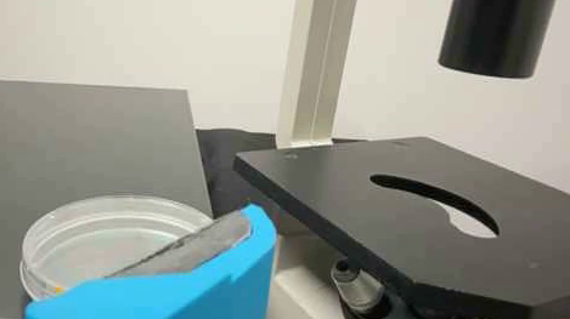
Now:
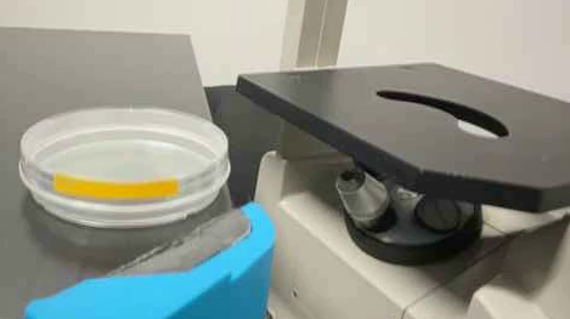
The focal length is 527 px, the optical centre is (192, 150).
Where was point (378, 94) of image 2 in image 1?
[372, 179]
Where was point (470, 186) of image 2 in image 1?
[462, 297]
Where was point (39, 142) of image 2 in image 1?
[40, 237]
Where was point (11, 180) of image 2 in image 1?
[12, 276]
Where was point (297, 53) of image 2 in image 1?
[293, 123]
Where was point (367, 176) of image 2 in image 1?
[362, 272]
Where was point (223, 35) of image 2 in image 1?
[219, 80]
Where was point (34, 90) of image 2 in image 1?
[35, 161]
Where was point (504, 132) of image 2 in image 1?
[496, 230]
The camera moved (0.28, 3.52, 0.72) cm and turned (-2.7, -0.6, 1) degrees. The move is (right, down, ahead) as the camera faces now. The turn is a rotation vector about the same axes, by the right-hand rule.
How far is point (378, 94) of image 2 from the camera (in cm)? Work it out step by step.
Same point in image 1: (372, 179)
Lens distortion: small
With the camera's turn undone = (372, 179) rotated by (2.7, 0.6, -1) degrees = (378, 151)
Parallax in y = 151 - 94 = 57 px
Pixels from centre = 151 - 150 = 1 px
Depth = (focal length * move down - pixels from centre * move ahead) / parallax = (527 * 3.52 - 1 * 0.72) / 57 = (1855.04 - 0.72) / 57 = 1854.32 / 57 = 32.5 cm
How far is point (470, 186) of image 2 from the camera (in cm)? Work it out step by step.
Same point in image 1: (462, 297)
Lens distortion: small
With the camera's turn undone = (462, 297) rotated by (2.7, 0.6, -1) degrees = (468, 267)
Parallax in y = 267 - 186 = 81 px
Pixels from centre = 267 - 150 = 117 px
Depth = (focal length * move down - pixels from centre * move ahead) / parallax = (527 * 3.52 - 117 * 0.72) / 81 = (1855.04 - 84.24) / 81 = 1770.8 / 81 = 21.9 cm
